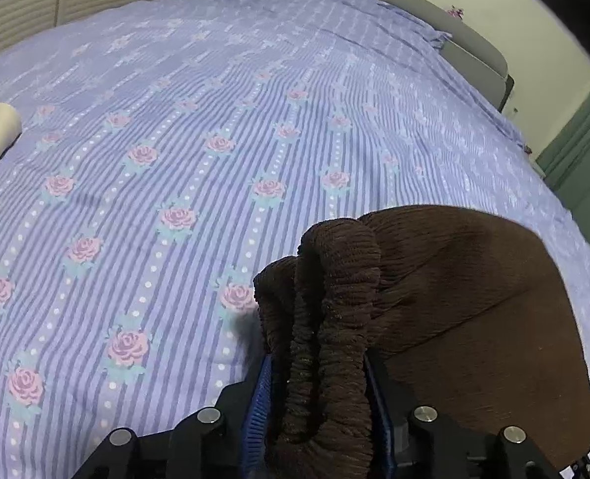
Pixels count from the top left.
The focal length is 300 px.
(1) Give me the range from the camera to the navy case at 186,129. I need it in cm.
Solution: I don't see any navy case in this image.
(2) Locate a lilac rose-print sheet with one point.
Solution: 146,222
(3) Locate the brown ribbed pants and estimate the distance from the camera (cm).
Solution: 467,302, 11.3 cm
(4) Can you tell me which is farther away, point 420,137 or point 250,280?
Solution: Farther: point 420,137
